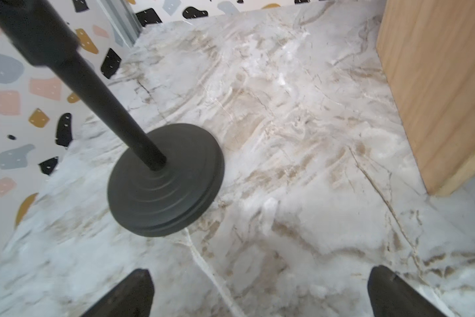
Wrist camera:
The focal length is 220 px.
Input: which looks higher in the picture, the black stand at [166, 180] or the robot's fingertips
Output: In the picture, the black stand at [166, 180] appears higher than the robot's fingertips.
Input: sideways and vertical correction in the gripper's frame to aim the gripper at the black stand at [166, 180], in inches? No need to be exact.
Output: Left 3 inches, down 1 inch.
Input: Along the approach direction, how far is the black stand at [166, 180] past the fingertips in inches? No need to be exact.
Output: 4 inches.
